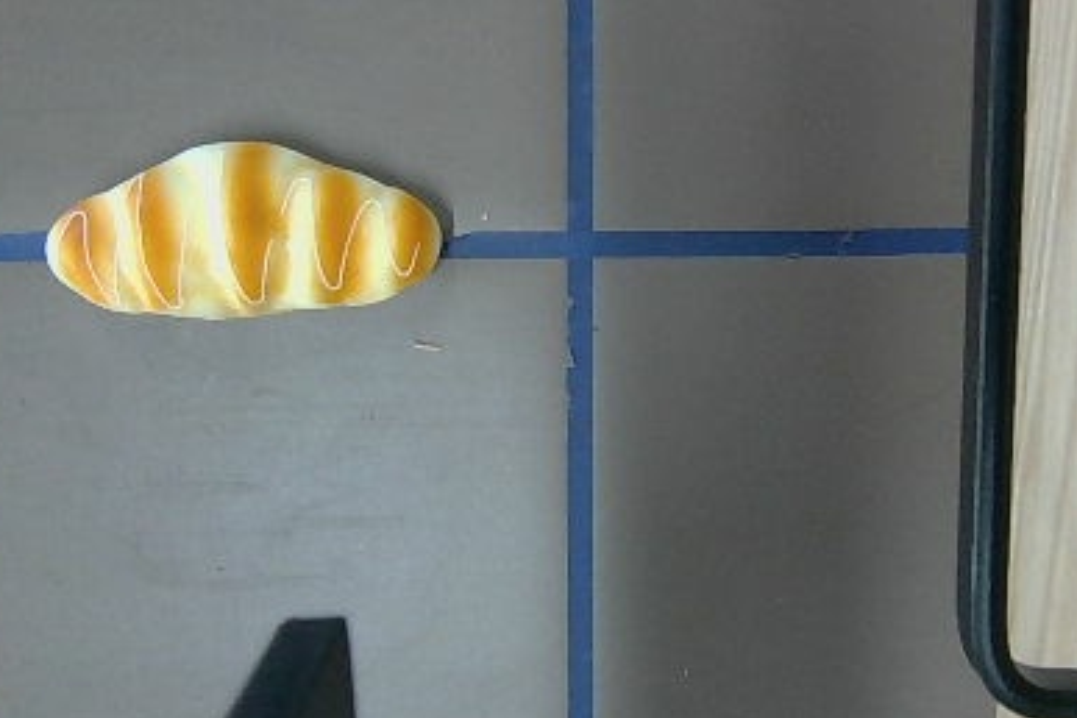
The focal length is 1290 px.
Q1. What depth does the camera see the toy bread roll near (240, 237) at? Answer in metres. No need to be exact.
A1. 0.48 m

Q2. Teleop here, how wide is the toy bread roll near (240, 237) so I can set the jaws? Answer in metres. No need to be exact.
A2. 0.06 m

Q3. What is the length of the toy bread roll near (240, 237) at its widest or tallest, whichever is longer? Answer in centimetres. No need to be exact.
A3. 14 cm

